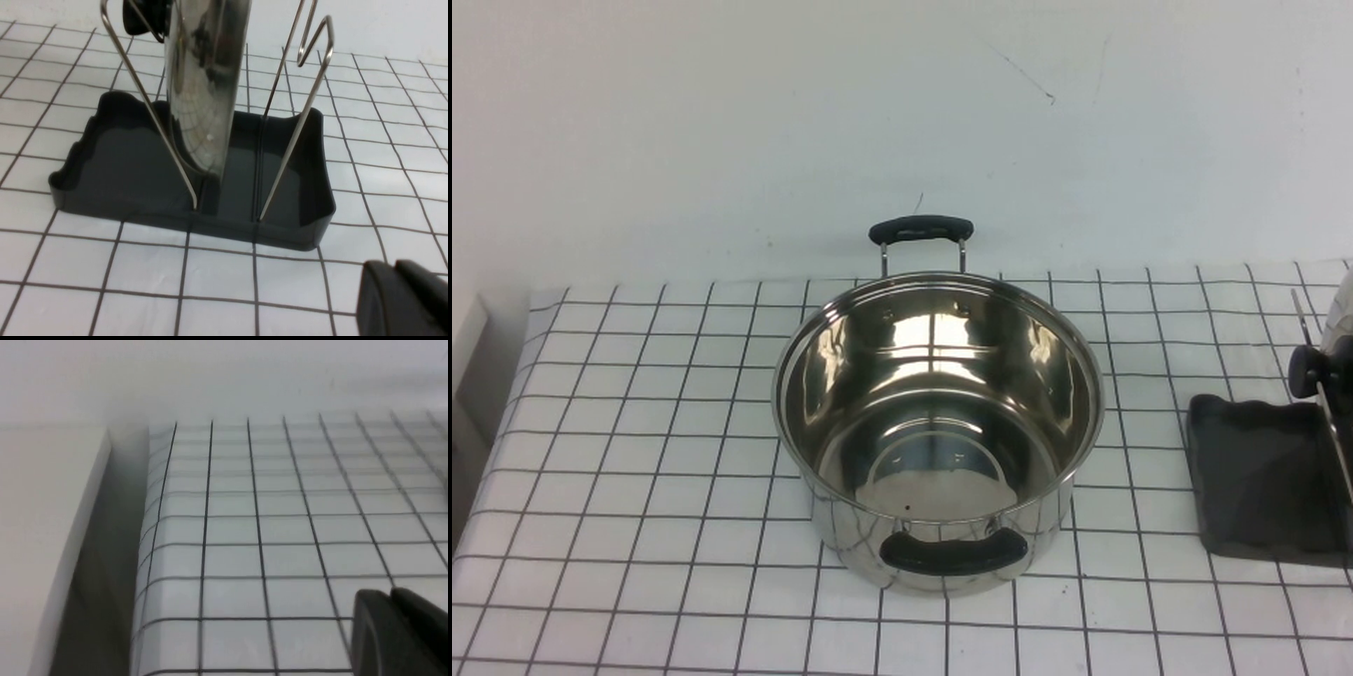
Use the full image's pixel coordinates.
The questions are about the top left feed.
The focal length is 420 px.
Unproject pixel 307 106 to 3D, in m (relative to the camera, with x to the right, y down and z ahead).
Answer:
(0.049, -0.041, 0.245)

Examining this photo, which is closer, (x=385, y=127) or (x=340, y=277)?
(x=340, y=277)

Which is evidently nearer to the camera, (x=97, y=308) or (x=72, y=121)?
(x=97, y=308)

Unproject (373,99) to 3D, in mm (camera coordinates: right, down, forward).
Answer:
(175, -90, 496)

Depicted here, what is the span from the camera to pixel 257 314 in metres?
0.276

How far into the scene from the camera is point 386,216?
357mm

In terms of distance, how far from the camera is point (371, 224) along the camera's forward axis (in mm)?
349

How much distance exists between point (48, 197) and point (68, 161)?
3.2cm

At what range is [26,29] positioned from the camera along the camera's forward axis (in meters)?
0.515

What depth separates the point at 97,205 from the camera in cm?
30.6

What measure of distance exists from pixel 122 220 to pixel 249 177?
0.117 m

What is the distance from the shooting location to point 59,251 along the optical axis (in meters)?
0.292

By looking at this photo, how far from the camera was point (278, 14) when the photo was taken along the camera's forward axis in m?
0.538

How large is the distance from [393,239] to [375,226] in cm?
1.7

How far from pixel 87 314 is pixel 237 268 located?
10.2 centimetres

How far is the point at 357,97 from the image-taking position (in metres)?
0.495

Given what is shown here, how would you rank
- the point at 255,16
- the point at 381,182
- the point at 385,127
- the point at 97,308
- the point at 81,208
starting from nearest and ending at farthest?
the point at 97,308 → the point at 81,208 → the point at 381,182 → the point at 385,127 → the point at 255,16

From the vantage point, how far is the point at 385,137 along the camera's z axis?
0.443 metres

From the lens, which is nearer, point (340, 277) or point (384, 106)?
point (340, 277)

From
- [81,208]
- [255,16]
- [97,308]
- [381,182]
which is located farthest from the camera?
[255,16]

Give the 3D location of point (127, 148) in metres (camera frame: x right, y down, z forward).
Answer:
(-0.085, -0.025, 0.377)

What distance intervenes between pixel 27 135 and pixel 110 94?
8.1cm

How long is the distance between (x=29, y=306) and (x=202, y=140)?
0.481ft
